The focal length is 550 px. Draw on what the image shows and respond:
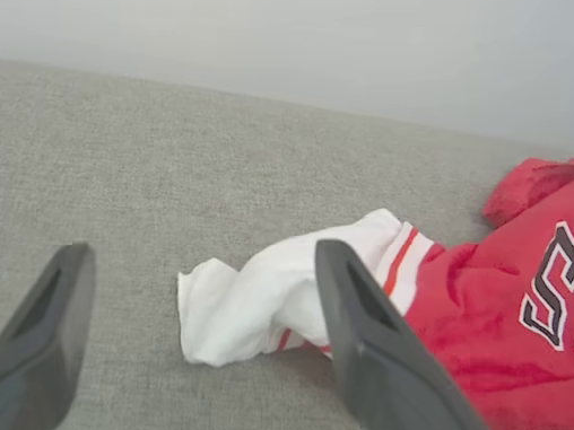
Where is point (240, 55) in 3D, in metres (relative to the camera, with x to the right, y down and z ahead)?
(-0.052, -0.174, 0.600)

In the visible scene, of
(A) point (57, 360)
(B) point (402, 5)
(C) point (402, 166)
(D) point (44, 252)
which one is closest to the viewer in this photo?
(A) point (57, 360)

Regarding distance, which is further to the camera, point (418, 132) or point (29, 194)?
point (418, 132)

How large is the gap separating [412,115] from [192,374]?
1.707 feet

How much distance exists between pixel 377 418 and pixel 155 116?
12.60 inches

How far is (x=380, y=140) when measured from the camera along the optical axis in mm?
414

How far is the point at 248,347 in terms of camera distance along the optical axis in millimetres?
217

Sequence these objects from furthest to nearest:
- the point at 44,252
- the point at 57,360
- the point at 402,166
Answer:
the point at 402,166
the point at 44,252
the point at 57,360

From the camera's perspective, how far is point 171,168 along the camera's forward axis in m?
0.318

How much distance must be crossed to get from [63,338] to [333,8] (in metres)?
0.558

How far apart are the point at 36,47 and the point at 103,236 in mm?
399

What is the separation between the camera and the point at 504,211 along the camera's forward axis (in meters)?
0.337

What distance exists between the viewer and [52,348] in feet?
0.250

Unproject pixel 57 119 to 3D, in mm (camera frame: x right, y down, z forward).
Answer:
(-145, -61, 335)

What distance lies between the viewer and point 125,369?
0.707 feet

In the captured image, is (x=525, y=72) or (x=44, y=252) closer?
(x=44, y=252)

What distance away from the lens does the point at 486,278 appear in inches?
10.57

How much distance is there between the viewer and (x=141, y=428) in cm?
20.1

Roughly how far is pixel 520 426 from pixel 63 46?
0.543 metres

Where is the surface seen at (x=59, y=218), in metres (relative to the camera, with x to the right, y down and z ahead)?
(-0.114, 0.002, 0.266)

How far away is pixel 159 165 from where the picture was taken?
31.7cm

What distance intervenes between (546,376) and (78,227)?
0.219 m

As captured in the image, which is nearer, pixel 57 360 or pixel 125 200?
pixel 57 360
